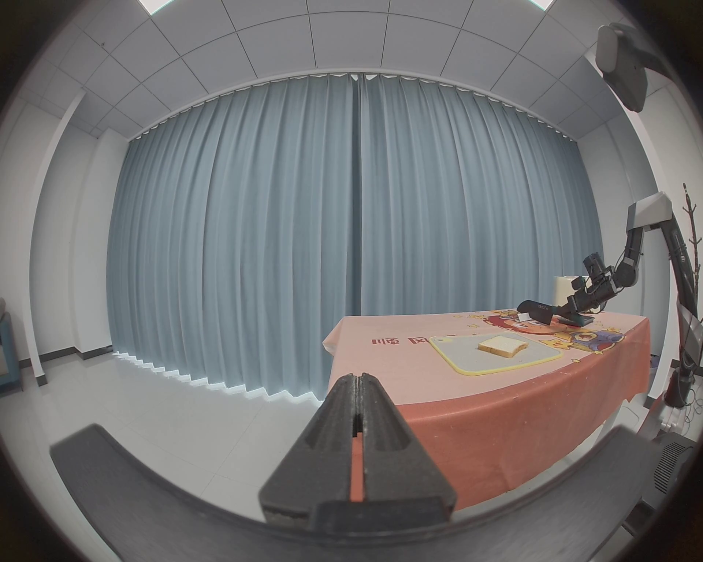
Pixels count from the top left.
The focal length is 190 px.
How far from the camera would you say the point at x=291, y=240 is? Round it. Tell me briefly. About 124 centimetres from the camera.
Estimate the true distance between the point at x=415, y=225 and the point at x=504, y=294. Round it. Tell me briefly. I'd say 93 centimetres.
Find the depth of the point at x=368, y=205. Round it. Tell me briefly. Its depth is about 123 centimetres.
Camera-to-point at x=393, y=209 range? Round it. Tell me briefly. The depth is 125 centimetres.
